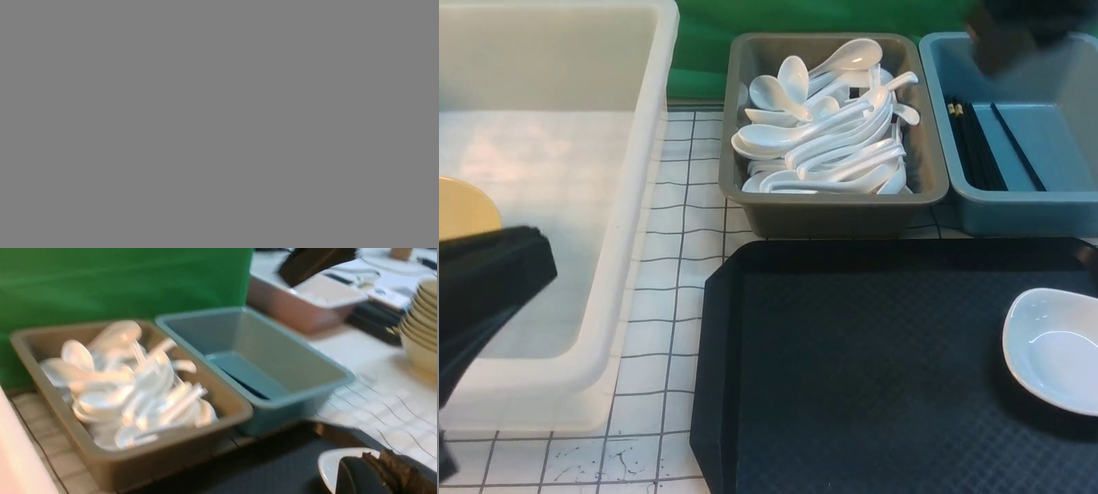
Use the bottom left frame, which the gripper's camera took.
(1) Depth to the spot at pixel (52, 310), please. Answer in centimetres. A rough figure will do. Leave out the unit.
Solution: 64
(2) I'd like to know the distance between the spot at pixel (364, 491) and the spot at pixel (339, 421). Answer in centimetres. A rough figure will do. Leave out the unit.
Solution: 68
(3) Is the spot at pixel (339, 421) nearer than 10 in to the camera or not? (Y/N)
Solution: N
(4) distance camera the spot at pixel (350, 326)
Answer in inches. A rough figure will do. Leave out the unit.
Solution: 47
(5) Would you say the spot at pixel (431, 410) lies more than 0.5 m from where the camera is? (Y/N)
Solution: Y
